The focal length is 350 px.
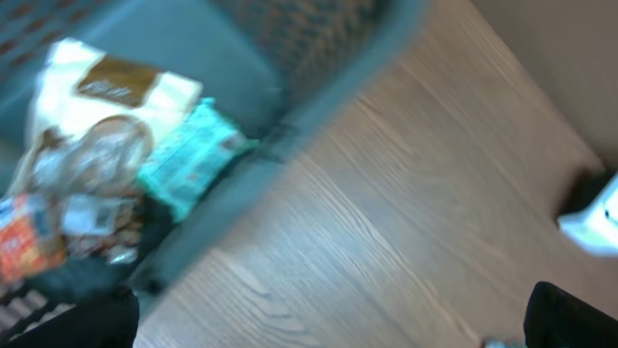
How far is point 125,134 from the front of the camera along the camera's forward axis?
1.243 ft

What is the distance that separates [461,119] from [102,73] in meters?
0.484

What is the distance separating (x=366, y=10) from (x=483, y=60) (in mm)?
393

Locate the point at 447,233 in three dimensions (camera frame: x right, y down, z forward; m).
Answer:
(0.205, 0.088, 0.512)

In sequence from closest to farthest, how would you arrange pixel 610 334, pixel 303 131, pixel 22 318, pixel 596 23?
1. pixel 610 334
2. pixel 303 131
3. pixel 22 318
4. pixel 596 23

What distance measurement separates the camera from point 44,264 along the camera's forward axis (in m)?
0.333

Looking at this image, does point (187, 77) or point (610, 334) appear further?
point (187, 77)

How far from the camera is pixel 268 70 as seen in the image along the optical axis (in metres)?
0.447

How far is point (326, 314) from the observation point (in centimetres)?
46.3

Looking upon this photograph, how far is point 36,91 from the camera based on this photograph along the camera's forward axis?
1.269ft

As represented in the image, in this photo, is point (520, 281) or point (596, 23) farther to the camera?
point (520, 281)

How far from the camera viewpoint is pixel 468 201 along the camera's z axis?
20.67 inches

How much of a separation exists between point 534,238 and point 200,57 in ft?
1.828

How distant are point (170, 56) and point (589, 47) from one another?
571 mm

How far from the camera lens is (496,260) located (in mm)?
524

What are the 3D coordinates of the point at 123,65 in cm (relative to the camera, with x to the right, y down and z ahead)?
(-20.8, -12.1, 40.3)

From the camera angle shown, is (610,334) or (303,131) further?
(303,131)

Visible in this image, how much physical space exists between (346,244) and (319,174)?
0.334 ft

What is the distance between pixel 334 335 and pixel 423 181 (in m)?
0.249

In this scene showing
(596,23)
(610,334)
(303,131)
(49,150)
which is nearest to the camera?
(610,334)

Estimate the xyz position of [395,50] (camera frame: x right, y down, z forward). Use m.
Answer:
(0.052, -0.073, 0.210)

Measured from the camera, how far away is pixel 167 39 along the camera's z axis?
1.404 ft

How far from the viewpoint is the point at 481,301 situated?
0.512 meters
